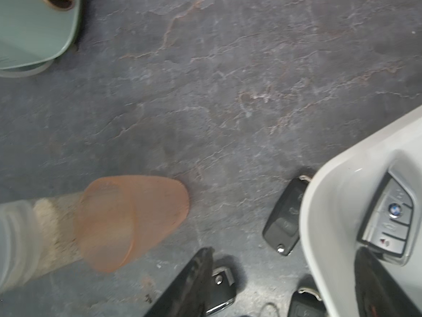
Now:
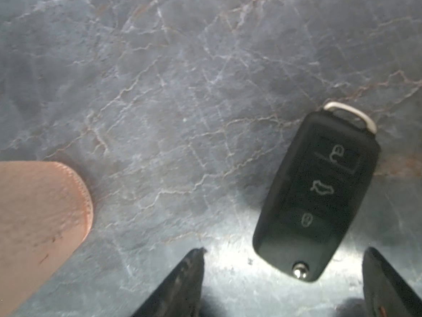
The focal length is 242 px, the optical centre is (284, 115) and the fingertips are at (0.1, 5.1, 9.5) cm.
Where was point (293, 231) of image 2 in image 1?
[279, 229]
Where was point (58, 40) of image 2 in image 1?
[190, 125]
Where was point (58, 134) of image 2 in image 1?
[181, 167]
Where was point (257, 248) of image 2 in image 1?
[264, 235]
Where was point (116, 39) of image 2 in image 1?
[216, 129]
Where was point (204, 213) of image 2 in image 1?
[242, 217]
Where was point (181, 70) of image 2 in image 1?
[242, 148]
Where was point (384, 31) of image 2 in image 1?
[329, 148]
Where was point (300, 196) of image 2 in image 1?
[283, 214]
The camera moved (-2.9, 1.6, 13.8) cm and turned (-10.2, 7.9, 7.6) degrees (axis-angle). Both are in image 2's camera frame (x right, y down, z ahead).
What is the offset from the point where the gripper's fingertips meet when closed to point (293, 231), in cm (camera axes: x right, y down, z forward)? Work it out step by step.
In image 1: (279, 229)
Lens distortion: small, but non-square pixels can throw off triangulation
Estimated depth ≈ 9.7 cm
Right of the camera ≈ 0.4 cm
Down from the camera ≈ 4.3 cm
Offset = (right, down, depth) − fingertips = (0.4, 4.3, 9.7) − (0.1, 5.1, 9.5) = (0.3, -0.8, 0.2) cm
Between the fingers? yes
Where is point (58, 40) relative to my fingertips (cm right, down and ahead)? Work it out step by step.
In image 1: (190, 125)
Lens distortion: small
With the camera's turn undone = (190, 125) rotated by (10.2, -7.9, -7.6) degrees = (148, 97)
Parallax in x = 148 − 58 = 90 px
Pixels from centre = 148 − 284 = -136 px
Depth = (focal length × move right − pixels from centre × move ahead) ÷ parallax = (242 × (-2.9) − (-136) × 13.8) ÷ 90 = (-701.8 − (-1876.8)) ÷ 90 = 1175 ÷ 90 = 13.1 cm
Right of the camera ≈ -12.3 cm
Down from the camera ≈ -3.8 cm
Offset = (right, down, depth) − fingertips = (-12.3, -3.8, 13.1) − (0.1, 5.1, 9.5) = (-12.4, -8.9, 3.6) cm
Between the fingers? no
